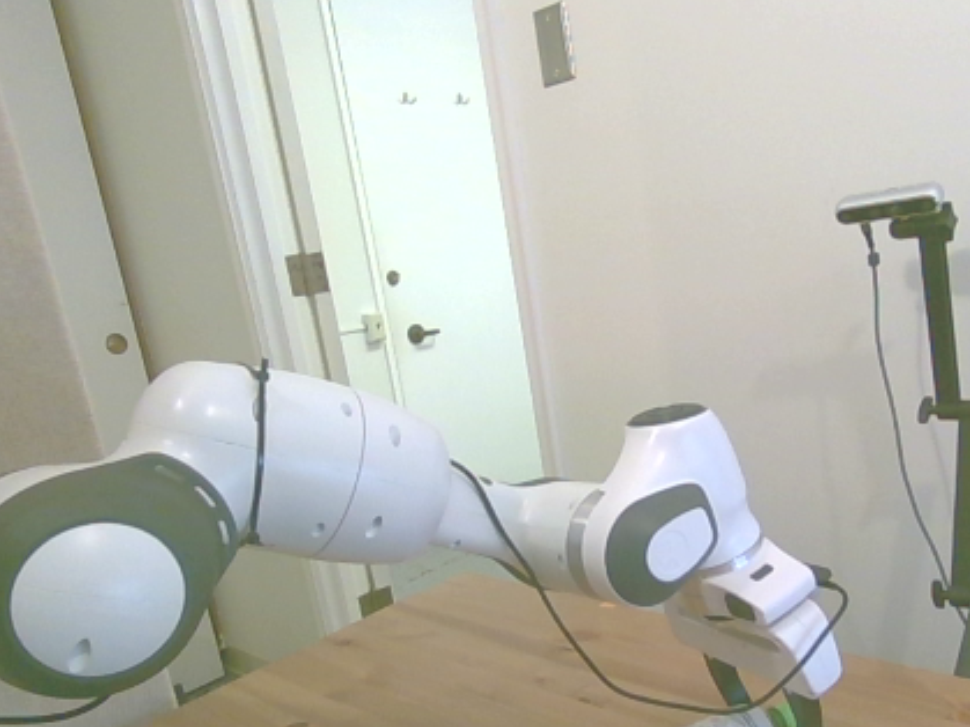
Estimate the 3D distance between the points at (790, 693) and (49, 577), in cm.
58.3
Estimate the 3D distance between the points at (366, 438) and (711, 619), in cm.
38.1
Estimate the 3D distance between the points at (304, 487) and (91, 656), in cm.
14.3
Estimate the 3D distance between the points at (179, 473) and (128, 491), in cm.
3.4
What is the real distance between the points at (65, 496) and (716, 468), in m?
0.467
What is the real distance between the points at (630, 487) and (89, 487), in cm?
38.4
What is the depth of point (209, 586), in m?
0.441
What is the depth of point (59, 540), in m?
0.389
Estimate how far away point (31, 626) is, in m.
0.383
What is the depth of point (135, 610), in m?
0.402
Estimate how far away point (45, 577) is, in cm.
38.4
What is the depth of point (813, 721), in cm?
80.1
